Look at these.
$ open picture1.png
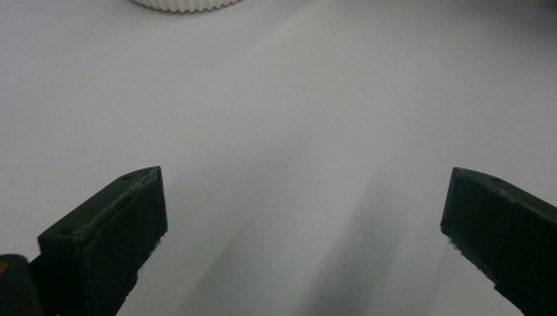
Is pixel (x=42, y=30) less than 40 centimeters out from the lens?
yes
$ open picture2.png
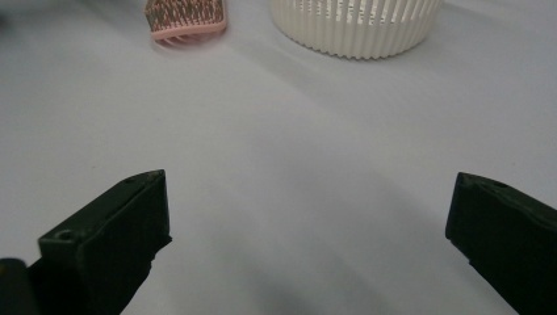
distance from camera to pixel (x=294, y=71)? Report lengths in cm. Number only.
22.5
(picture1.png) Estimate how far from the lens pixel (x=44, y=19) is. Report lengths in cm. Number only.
21.6
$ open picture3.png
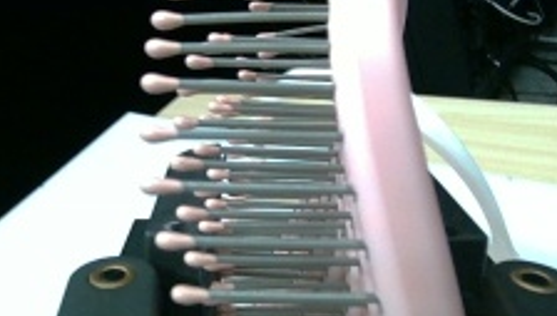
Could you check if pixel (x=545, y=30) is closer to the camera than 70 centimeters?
no
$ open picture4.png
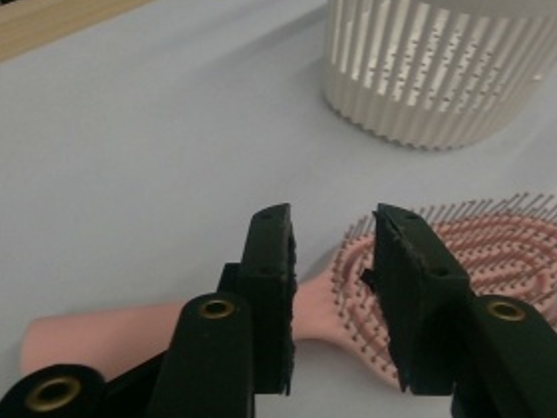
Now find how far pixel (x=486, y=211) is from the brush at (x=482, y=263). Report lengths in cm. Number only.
3.6
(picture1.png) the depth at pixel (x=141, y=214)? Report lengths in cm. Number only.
7.5
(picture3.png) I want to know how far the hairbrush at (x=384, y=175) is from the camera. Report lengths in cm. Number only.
6.8
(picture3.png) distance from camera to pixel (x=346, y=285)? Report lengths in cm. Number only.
7.6
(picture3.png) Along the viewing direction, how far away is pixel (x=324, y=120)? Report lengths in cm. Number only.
8.2
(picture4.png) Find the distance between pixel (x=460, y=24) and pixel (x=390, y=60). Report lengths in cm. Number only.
3.5
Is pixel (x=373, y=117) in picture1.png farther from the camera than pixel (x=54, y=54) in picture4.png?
no
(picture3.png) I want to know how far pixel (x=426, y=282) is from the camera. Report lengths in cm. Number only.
6.5
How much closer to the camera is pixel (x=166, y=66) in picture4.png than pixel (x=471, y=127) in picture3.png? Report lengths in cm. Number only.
11.6
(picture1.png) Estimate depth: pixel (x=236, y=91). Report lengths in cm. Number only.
18.3
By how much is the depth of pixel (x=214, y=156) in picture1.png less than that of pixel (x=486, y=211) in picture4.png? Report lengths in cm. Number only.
5.9
